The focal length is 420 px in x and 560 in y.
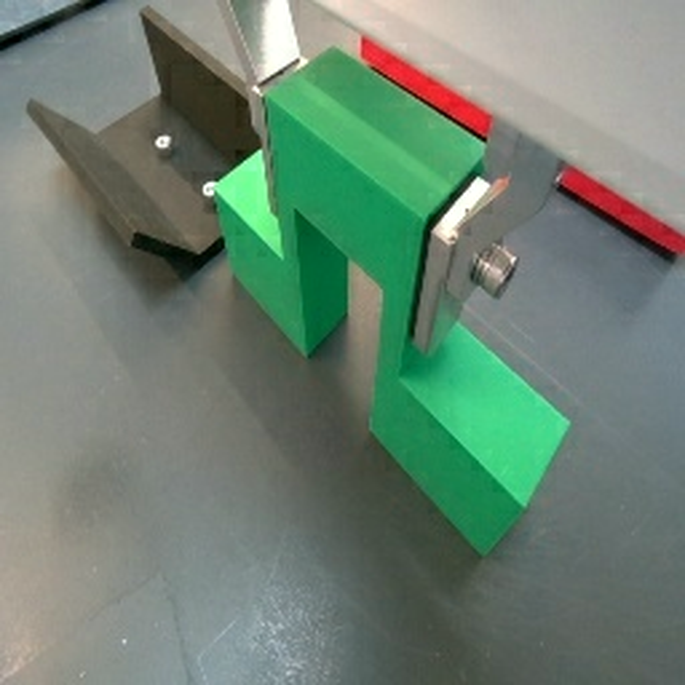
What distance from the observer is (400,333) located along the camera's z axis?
5.29 inches

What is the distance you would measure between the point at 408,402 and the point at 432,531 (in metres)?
0.045

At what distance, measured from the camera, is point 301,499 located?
0.174m

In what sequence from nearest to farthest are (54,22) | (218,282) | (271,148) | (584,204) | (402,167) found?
(402,167)
(271,148)
(218,282)
(584,204)
(54,22)

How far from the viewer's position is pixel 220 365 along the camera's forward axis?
7.99 inches

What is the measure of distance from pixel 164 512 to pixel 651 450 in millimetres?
209

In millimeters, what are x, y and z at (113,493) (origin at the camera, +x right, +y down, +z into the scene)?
(-94, 48, 176)

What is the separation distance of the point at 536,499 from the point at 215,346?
15.5cm

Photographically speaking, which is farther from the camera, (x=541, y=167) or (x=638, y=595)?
(x=638, y=595)

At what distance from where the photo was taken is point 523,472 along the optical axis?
13.3 cm

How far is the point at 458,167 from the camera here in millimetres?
112

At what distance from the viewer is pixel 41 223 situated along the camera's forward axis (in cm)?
24.9

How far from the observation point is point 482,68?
0.071 metres

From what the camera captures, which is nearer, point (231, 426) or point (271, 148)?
point (271, 148)

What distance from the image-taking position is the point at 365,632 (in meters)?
0.152

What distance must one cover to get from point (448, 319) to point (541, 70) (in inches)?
2.82

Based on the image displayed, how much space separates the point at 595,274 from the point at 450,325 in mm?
138

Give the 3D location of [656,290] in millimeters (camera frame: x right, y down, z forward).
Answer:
(170, -21, 219)

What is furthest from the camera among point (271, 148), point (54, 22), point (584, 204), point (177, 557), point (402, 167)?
point (54, 22)

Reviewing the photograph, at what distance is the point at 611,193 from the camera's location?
0.232 metres

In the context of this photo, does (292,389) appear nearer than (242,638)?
No

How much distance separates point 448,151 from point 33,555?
0.625 feet

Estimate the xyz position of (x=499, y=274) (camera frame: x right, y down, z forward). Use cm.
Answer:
(4.2, -1.3, 10.5)
